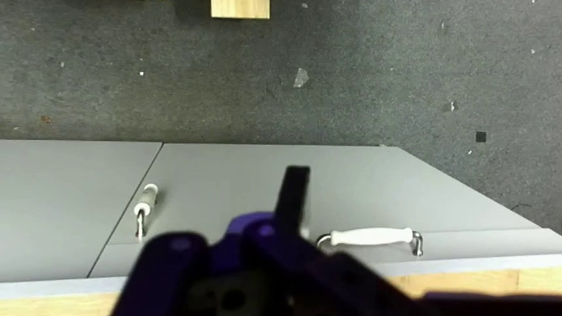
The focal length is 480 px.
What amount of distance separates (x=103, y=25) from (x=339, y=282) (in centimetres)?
123.5

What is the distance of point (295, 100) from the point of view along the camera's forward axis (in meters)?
1.28

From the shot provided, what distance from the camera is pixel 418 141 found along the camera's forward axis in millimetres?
1340

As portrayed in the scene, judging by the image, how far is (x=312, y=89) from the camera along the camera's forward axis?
1279mm

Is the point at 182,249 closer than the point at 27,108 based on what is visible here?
Yes

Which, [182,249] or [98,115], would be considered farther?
[98,115]

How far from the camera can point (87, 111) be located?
4.028 feet

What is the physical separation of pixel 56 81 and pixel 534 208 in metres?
1.37

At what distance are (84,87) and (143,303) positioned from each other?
48.27 inches

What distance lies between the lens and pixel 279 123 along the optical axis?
1283 millimetres

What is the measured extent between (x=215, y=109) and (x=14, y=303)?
33.92 inches

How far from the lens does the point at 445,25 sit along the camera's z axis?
4.233ft

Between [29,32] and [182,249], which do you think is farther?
[29,32]

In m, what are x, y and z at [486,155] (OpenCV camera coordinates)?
(0.610, -0.007, 1.369)

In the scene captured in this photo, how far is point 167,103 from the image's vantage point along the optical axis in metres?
1.24

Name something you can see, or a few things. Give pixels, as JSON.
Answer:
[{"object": "white handle", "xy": [372, 237]}]

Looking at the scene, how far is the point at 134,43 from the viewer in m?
1.21

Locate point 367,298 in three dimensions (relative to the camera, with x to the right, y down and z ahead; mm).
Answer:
(15, 25, 84)
